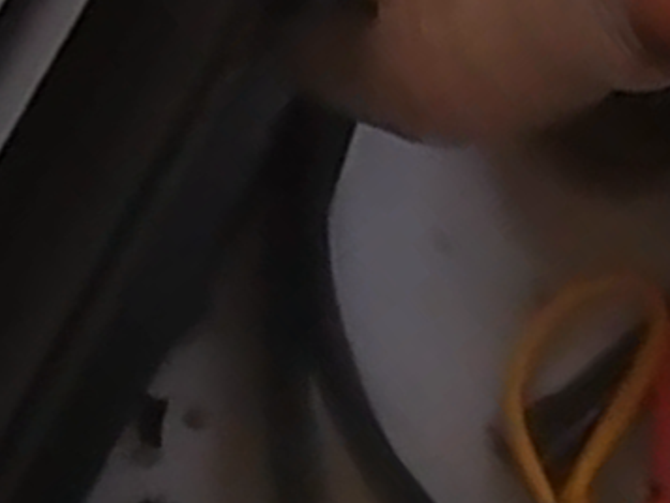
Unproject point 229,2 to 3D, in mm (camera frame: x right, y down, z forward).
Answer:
(-28, -66, 385)

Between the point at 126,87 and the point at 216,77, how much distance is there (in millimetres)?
24

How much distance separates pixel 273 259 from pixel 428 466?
0.10 m

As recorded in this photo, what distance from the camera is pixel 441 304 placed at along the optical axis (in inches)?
21.29

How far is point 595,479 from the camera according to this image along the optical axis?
491 millimetres

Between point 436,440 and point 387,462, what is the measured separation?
0.79 inches

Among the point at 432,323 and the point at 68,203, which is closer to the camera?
the point at 68,203

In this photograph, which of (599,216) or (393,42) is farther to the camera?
(599,216)

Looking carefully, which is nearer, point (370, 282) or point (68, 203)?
point (68, 203)

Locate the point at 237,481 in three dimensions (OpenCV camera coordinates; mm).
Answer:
(-36, 85, 522)

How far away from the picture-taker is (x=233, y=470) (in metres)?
0.52

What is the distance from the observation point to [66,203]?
37.7 cm

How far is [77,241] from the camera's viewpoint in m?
0.38

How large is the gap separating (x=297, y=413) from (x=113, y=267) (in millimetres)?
166

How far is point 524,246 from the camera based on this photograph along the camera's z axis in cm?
54.5

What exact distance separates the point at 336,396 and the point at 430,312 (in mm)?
48

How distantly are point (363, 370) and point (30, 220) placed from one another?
0.625ft

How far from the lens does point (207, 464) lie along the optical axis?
1.715 feet

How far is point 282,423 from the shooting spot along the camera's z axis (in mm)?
529

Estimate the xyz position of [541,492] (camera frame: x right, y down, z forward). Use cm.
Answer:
(7.2, 8.4, 48.9)

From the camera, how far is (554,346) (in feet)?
1.74
